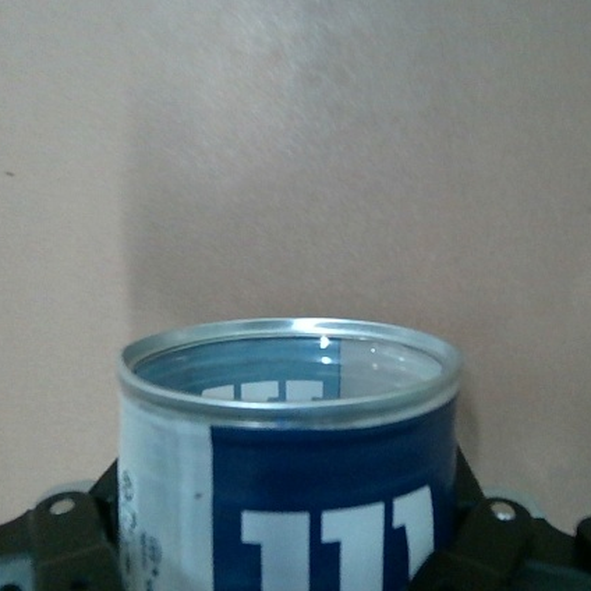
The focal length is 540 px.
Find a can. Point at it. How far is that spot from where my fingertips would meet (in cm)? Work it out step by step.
Where the fingertips would meet: pixel (297, 466), depth ≈ 16.4 cm
Can: pixel (289, 443), depth ≈ 8.6 cm
Ahead = object depth − fingertip depth = 8.6 − 16.4 = -7.8 cm
Right of the fingertips ≈ 0.4 cm
Down from the fingertips ≈ -3.3 cm
Distance = √(ahead² + right² + down²) = √((-7.8)² + 0.4² + (-3.3)²) = 8.5 cm
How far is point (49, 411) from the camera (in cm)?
18.0
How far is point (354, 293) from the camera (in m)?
0.168
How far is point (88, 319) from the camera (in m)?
0.177
